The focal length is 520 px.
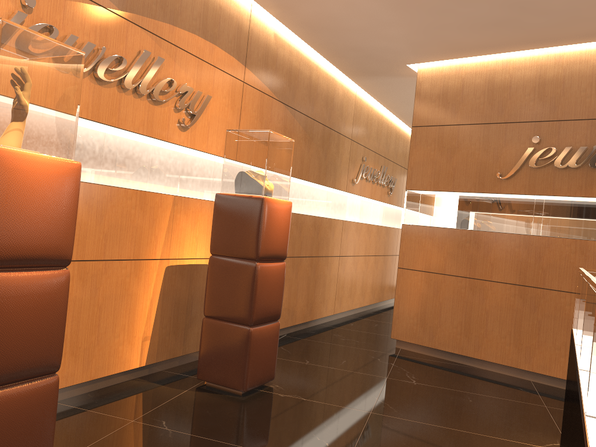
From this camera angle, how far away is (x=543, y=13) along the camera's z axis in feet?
14.4

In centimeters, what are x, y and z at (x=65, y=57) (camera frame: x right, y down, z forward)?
(-103, -73, 228)

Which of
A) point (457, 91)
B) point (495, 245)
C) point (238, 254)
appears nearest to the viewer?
point (238, 254)

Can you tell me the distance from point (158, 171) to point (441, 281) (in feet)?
11.0

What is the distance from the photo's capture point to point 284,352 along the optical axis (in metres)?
5.29

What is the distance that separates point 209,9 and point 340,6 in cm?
118

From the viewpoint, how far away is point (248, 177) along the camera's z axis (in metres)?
3.93

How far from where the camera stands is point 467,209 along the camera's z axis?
5.60 meters

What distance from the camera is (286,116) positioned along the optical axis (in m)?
5.62

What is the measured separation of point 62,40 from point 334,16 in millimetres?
2639

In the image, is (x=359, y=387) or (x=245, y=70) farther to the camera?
(x=245, y=70)

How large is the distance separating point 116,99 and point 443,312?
4010mm

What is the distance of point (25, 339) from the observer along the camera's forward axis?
7.14 feet

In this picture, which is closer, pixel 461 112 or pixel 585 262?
pixel 585 262

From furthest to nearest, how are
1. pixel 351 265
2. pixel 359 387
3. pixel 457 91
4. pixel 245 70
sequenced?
pixel 351 265 > pixel 457 91 > pixel 245 70 > pixel 359 387

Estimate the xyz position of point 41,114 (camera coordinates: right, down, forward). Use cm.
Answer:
(-110, -47, 220)

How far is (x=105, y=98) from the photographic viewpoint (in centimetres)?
345

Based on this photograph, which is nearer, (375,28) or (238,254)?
(238,254)

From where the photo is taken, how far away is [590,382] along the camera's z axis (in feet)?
4.53

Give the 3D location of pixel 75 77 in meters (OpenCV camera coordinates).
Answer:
(-1.01, -0.66, 2.33)

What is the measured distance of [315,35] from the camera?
17.8 feet

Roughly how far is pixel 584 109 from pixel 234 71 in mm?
3355

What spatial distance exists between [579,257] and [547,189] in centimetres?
72
